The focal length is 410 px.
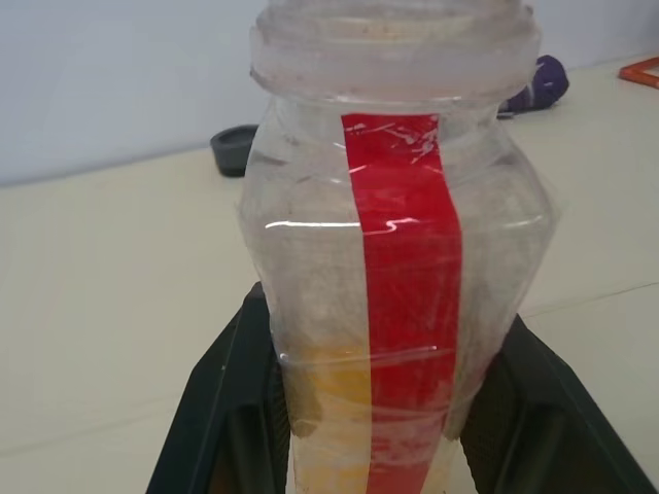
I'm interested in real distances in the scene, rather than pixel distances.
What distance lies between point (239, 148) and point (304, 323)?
1.228ft

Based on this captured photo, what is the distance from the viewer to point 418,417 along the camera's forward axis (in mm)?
65

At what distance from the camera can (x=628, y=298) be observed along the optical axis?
228mm

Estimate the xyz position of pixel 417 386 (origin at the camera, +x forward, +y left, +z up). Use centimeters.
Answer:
(6.2, -1.3, -2.1)

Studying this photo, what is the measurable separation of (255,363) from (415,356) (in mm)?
25

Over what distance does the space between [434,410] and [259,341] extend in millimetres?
30

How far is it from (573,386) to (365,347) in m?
0.034

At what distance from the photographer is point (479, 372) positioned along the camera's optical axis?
0.066 m

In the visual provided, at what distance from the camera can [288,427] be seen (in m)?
0.071

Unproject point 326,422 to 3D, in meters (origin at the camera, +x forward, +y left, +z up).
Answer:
(0.068, 0.001, -0.029)

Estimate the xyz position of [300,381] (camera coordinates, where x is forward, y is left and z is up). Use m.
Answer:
(0.066, 0.005, -0.022)

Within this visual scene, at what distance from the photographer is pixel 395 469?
0.233 ft

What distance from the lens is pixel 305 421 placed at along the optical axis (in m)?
0.070

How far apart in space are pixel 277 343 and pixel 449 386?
2.8 cm

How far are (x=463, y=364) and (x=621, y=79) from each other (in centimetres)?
61.1

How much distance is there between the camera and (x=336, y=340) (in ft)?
0.202

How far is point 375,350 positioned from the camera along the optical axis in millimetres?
61

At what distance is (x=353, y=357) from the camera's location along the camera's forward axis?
2.42 inches
